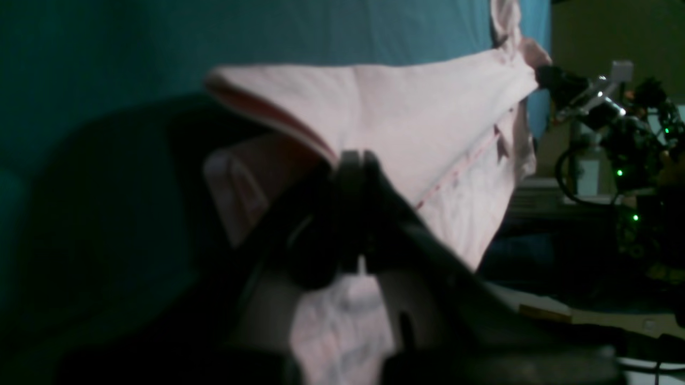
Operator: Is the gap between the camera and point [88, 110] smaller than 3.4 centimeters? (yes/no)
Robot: no
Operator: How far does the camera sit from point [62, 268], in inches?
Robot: approximately 3.2 inches
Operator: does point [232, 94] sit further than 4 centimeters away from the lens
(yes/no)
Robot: yes
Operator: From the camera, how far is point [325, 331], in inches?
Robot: approximately 6.0 inches
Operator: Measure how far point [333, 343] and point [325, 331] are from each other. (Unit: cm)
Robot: approximately 0.9 centimeters
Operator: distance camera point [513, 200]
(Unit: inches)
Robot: approximately 40.2 inches
